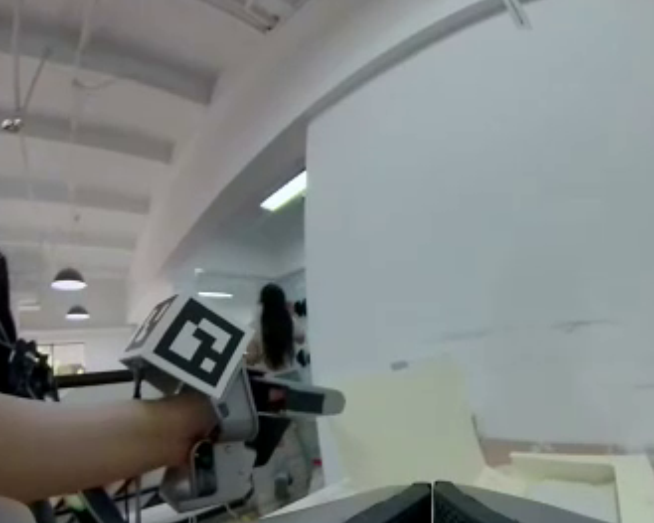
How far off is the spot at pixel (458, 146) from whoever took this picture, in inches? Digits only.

32.6

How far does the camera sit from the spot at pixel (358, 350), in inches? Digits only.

39.2

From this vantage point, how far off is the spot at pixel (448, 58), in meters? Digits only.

0.925

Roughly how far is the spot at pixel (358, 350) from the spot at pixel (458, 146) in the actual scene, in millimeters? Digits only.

725

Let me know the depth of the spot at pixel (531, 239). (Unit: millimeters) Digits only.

607

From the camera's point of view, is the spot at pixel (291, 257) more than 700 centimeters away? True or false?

False

